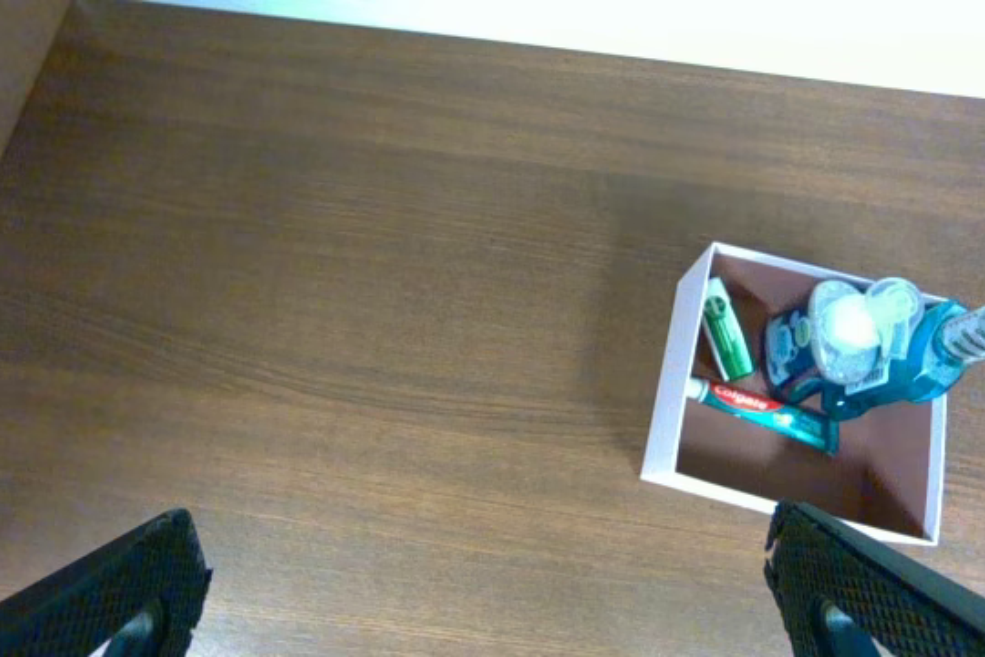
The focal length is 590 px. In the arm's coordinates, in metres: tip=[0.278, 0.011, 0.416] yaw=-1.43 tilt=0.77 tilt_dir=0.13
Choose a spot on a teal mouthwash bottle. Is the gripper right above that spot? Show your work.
Teal mouthwash bottle: pixel (960, 338)
Going straight down, the gripper lands at: (492, 524)
Gap right in the image ≈ 0.301 m
Gap up in the image ≈ 0.117 m
Image right, in the arm's axes = (cos(yaw), sin(yaw)) = (cos(-1.43), sin(-1.43)) = (0.140, -0.990)
Image up, in the arm's axes = (-sin(yaw), cos(yaw)) = (0.990, 0.140)
Move = gap right · image right + gap up · image up = 0.301 · (0.140, -0.990) + 0.117 · (0.990, 0.140) = (0.158, -0.282) m
Target = tip + move = (0.278, 0.011) + (0.158, -0.282) = (0.436, -0.271) m
Length of the move = √(0.158² + (-0.282)²) = 0.323 m
Lined up (within 0.02 m)? 0.323 ≥ 0.02, so no
